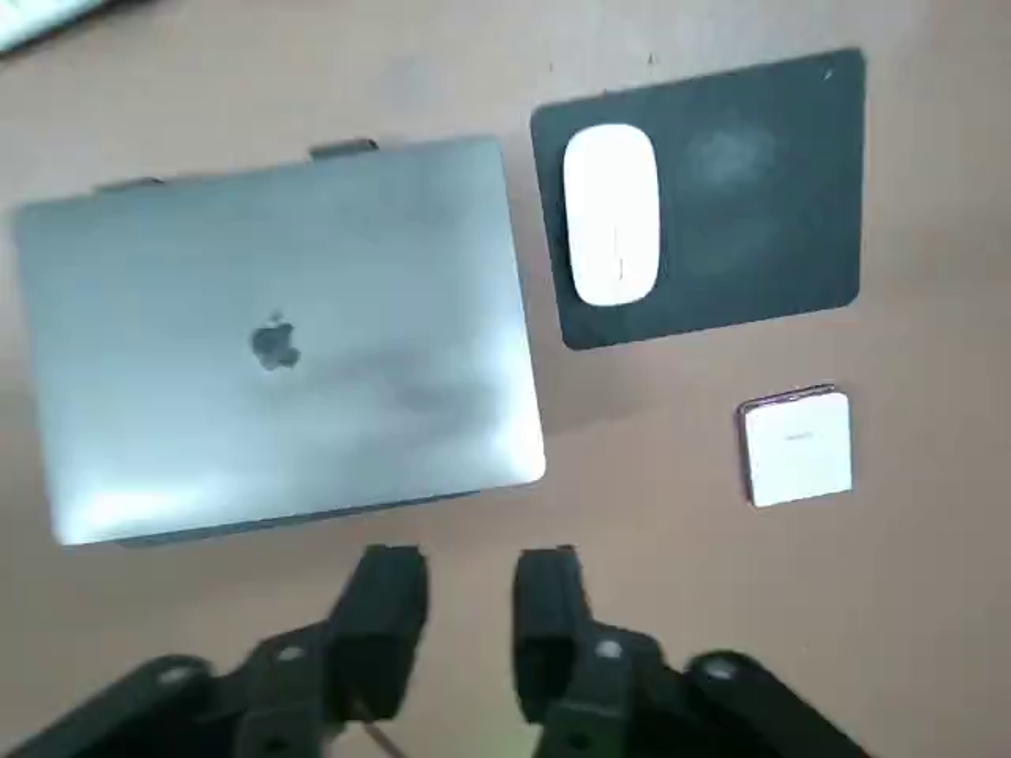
1. How long is it, the silver laptop at [293, 340]? (in millimetres)
307 millimetres
2. which one is more distant the white mouse at [612, 185] or the phone at [795, 433]
The phone
3. What's the distance between the white mouse at [612, 185] and the phone at [795, 433]? (in millimetres)
229 millimetres
4. What is the maximum extent of the white mouse at [612, 185]? (in millimetres)
111 millimetres
5. Can I get the width of the silver laptop at [293, 340]? (in millimetres)
209 millimetres
6. For a two-finger grasp, how wide is the phone at [795, 433]? (in millimetres)
80 millimetres
